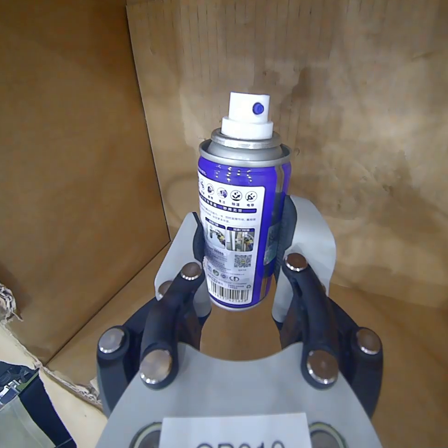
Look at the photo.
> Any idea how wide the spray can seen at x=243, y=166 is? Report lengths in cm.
3.8
